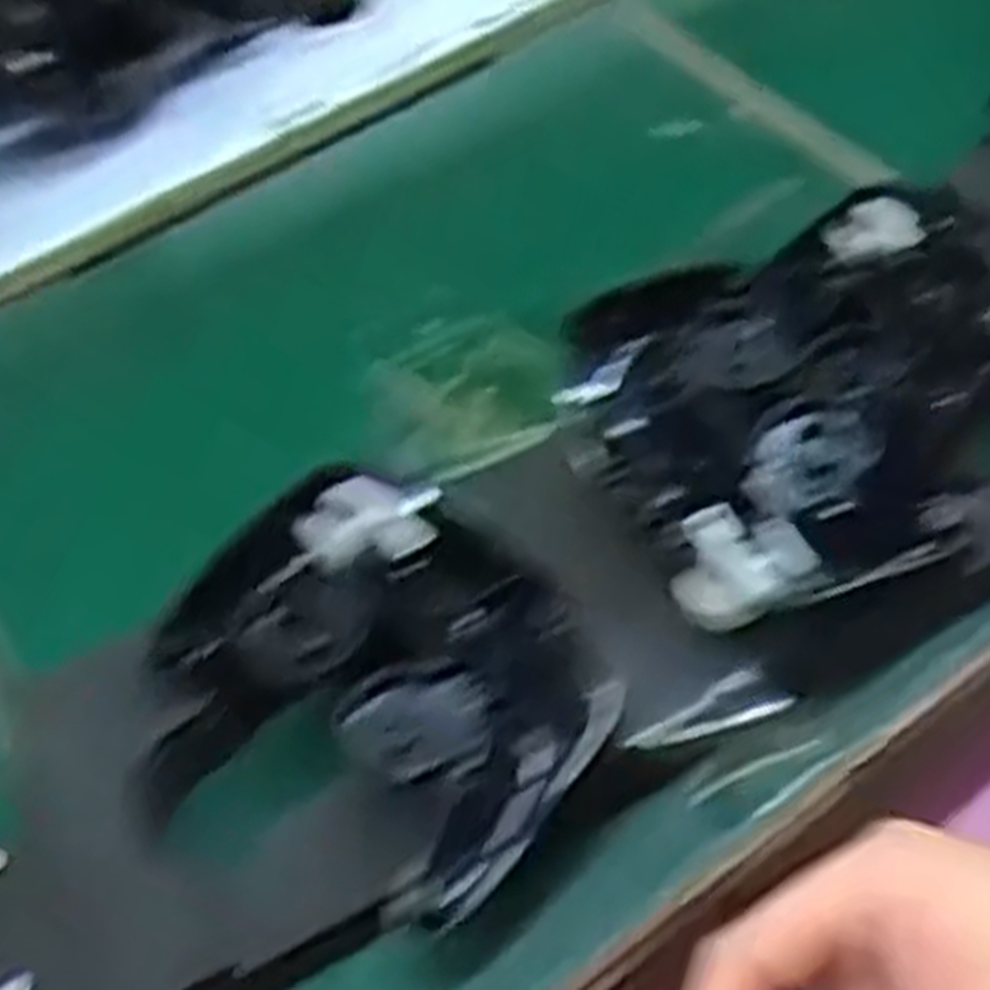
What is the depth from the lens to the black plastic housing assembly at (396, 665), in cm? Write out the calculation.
Opposite edges: (194, 579), (537, 839)
Actual span parallel to the image plane ~ 13.3 cm
Span in pixels = sqrt((537 - 194)**2 + (839 - 579)**2) = 430 px
Focal length ~ 1440 px
Depth = focal length * actual span / span in pixels = 1440 * 13.3 / 430 = 44.5 cm
